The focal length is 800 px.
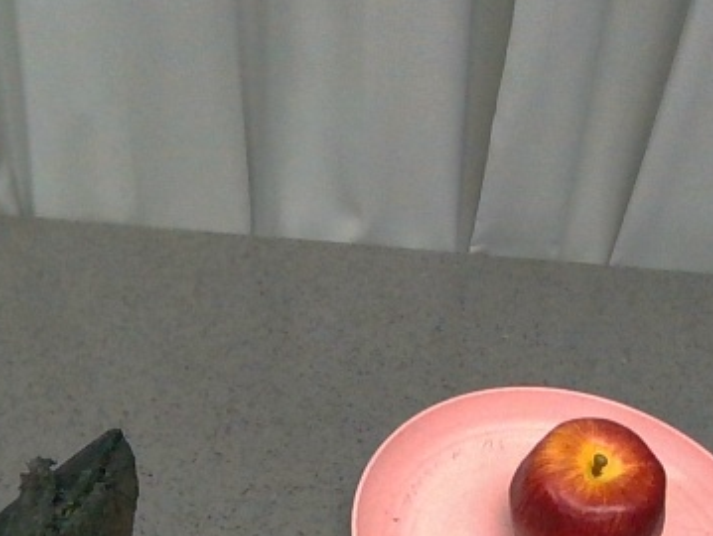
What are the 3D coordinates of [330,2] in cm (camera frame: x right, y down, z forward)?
(-2.0, -20.9, 63.9)

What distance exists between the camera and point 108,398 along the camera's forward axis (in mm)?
537

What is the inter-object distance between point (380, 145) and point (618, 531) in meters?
0.412

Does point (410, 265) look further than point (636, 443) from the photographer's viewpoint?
Yes

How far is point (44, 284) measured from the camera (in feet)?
2.171

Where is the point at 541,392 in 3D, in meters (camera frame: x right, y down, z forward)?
(0.119, 0.080, 0.506)

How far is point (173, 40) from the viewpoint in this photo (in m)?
0.665

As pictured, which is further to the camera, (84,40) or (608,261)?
(608,261)

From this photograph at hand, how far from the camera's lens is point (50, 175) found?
0.746 m

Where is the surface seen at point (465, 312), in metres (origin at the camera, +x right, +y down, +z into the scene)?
(0.089, 0.036, 0.639)

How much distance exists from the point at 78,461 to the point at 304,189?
0.648m

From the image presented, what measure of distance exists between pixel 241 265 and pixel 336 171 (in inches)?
4.68

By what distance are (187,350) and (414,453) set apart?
204mm

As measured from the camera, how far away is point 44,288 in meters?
0.656

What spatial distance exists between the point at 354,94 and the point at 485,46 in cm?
11.4

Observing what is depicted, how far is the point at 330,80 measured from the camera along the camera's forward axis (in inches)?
26.45

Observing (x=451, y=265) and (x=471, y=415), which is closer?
(x=471, y=415)

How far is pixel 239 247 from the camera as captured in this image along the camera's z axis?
725mm

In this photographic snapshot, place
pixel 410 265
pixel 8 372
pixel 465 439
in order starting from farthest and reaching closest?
pixel 410 265, pixel 8 372, pixel 465 439

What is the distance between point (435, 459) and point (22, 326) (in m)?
0.339

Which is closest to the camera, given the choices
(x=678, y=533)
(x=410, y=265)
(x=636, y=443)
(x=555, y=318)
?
(x=636, y=443)

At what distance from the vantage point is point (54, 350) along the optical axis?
58.4 centimetres

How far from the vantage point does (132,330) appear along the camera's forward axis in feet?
1.993
